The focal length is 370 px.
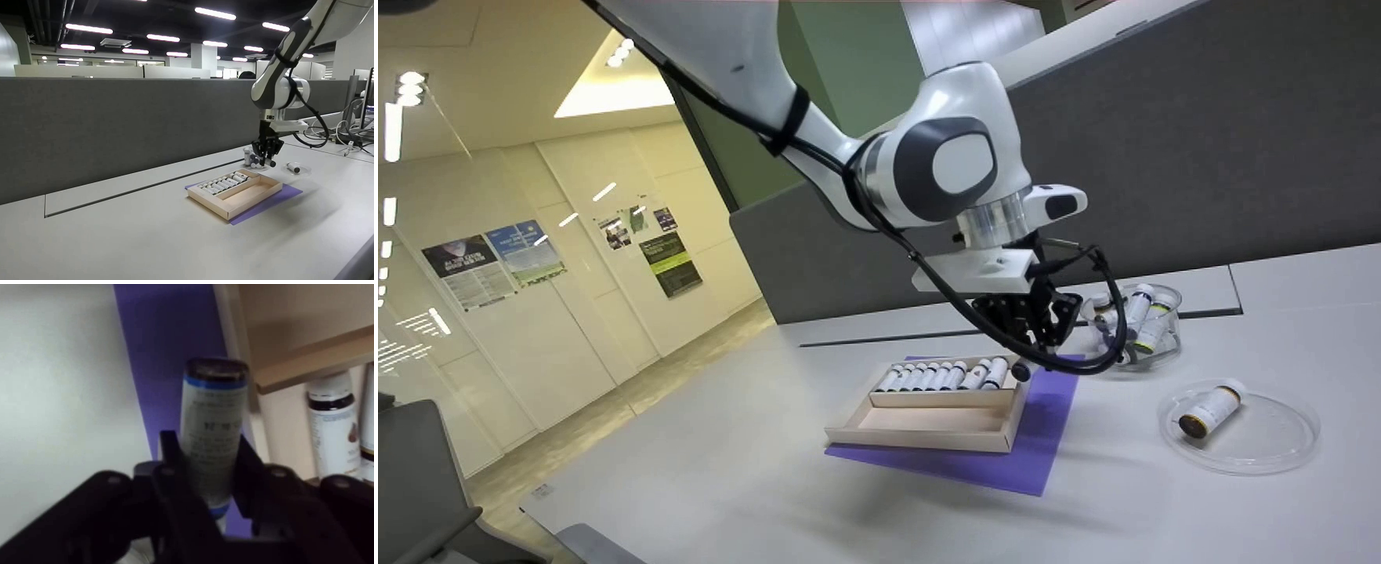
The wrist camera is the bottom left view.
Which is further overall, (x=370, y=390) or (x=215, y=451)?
(x=370, y=390)

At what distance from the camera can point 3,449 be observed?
0.218m

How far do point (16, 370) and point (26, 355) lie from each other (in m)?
0.011

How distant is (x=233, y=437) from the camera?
5.69 inches

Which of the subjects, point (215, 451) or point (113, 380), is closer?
point (215, 451)

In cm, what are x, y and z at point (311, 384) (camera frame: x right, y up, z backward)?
(6.9, 2.2, -22.1)

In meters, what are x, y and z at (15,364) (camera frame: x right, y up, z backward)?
(-0.097, 0.034, -0.199)

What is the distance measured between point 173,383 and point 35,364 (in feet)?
0.264

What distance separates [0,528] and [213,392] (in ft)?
0.630

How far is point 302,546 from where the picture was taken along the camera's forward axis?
91 millimetres

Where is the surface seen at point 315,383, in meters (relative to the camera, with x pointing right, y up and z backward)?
(0.070, 0.023, -0.219)

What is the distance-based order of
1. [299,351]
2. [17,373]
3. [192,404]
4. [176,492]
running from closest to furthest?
[176,492], [192,404], [17,373], [299,351]

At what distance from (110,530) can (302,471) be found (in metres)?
0.170

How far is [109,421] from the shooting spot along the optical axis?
224 mm

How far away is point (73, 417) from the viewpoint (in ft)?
0.717

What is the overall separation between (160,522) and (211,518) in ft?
0.068

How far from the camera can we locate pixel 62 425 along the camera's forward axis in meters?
0.219

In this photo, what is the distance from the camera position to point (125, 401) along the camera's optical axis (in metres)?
0.220

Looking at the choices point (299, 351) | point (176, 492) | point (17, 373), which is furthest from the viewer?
point (299, 351)

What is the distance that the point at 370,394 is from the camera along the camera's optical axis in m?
0.228

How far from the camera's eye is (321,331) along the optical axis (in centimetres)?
22.1

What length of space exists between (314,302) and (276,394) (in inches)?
2.14
